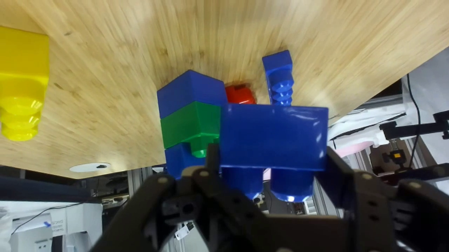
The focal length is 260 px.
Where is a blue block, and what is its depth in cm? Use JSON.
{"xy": [194, 88], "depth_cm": 28.6}
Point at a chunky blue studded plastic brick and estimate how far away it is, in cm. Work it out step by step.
Pixel: (273, 135)
Endpoints: (220, 134), (326, 139)
Apparent size = √((326 - 220)² + (139 - 134)²) = 106 px
Real size ≈ 6.0 cm
Distance = focal length × real size / apparent size = 260 × 6.0 / 106 = 14.7 cm
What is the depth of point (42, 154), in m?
0.480
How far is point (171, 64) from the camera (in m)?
0.271
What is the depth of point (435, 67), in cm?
90.5
